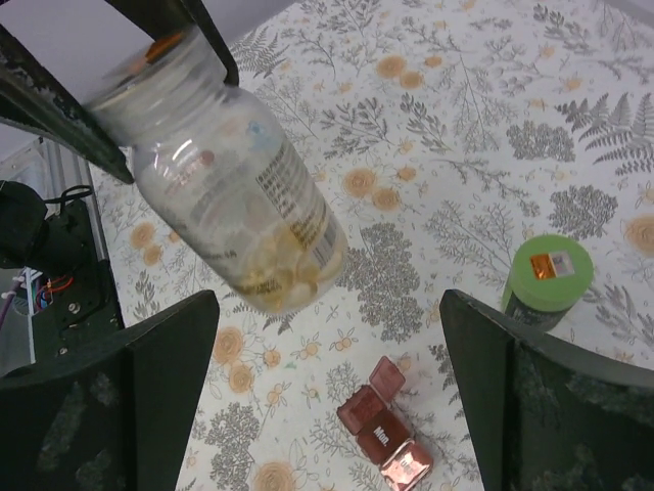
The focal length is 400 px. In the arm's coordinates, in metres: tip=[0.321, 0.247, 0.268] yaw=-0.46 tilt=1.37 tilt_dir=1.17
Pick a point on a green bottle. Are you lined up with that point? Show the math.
Green bottle: at (550, 275)
Where the gripper would land if it went straight down: (397, 391)
Offset right in the picture ~ 0.116 m
Offset up in the picture ~ 0.058 m
Picture right, in the arm's axes = (cos(yaw), sin(yaw)) = (cos(-0.46), sin(-0.46)) = (0.896, -0.444)
Picture up, in the arm's axes = (-sin(yaw), cos(yaw)) = (0.444, 0.896)
Move = offset right * picture right + offset up * picture up = 0.116 * (0.896, -0.444) + 0.058 * (0.444, 0.896) = (0.130, 0.000) m
Goal = tip + move = (0.321, 0.247) + (0.130, 0.000) = (0.451, 0.247) m
Length of the move = sqrt(0.130**2 + 0.000**2) = 0.130 m
Lined up (within 0.02 m)? 0.130 >= 0.02, so no
